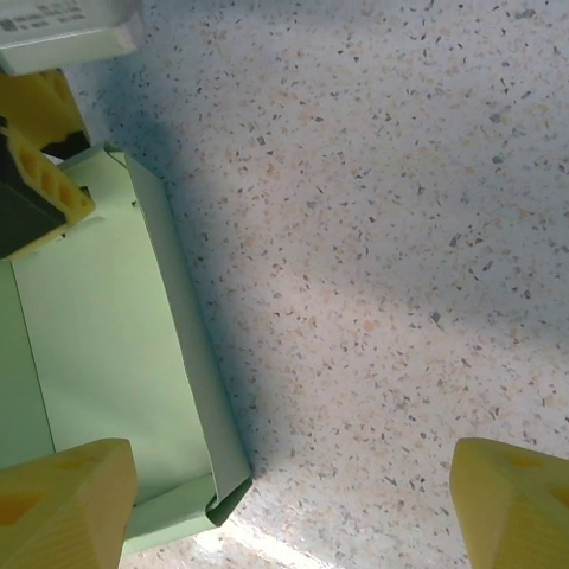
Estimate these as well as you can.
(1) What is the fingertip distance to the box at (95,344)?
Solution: Around 165 millimeters.
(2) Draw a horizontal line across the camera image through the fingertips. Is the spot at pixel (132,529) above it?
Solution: No.
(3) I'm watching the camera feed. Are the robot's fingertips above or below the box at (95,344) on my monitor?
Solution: Below.
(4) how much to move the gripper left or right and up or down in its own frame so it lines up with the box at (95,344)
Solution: 95 millimeters to the left, 53 millimeters down.
